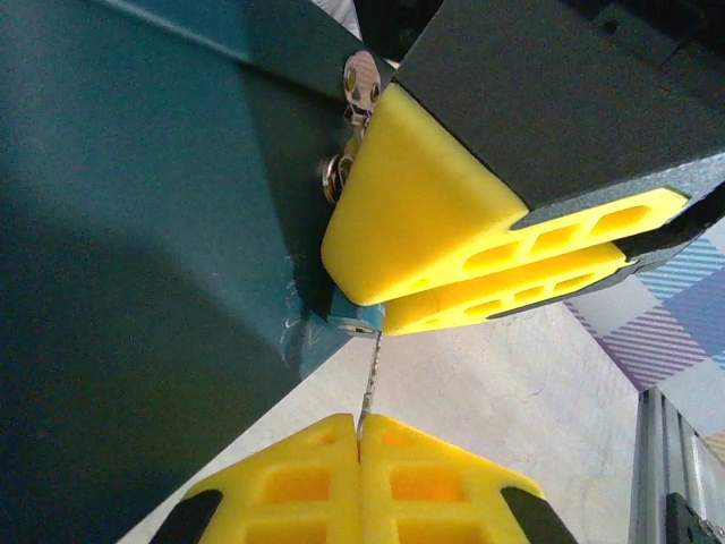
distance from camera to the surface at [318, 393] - 9 inches.
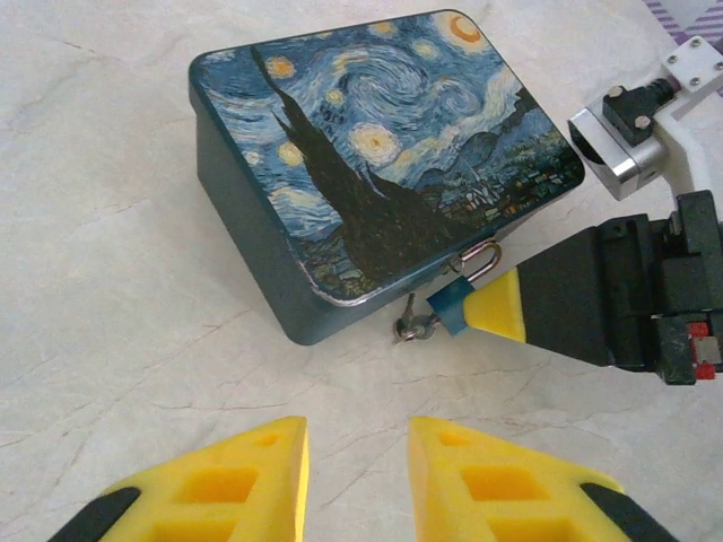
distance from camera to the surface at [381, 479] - 8 inches.
